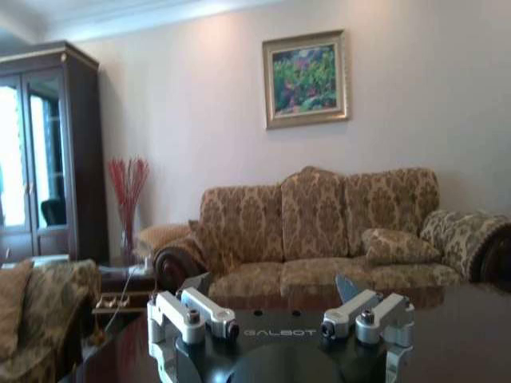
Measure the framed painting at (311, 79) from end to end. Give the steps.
Real span ≈ 76.7 cm
Edges: (265, 82), (346, 77)
Span in the image = √((346 - 265)² + (82 - 77)²) = 81 px
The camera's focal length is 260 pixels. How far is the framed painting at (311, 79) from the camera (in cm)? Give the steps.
Depth = focal length × real span / span in the image = 260 × 76.7 / 81 = 246.2 cm
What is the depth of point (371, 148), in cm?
241.9
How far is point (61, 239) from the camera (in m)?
2.384
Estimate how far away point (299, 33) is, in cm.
248.0
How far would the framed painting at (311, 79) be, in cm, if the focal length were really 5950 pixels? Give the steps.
Depth = focal length × real span / span in the image = 5950 × 76.7 / 81 = 5634.1 cm
